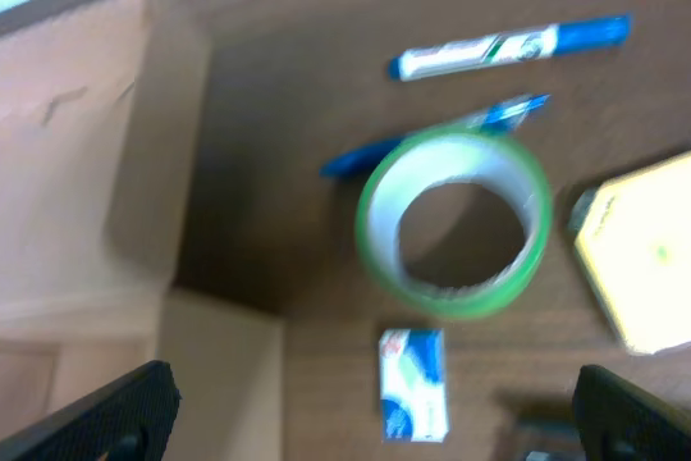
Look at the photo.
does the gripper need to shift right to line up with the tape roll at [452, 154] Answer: Yes
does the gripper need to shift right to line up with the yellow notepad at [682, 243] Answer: Yes
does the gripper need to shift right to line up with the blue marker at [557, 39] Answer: Yes
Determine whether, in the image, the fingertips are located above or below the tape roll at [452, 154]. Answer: Below
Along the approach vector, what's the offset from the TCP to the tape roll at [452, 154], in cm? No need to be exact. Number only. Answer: 14
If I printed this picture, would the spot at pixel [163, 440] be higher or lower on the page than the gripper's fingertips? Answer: Lower
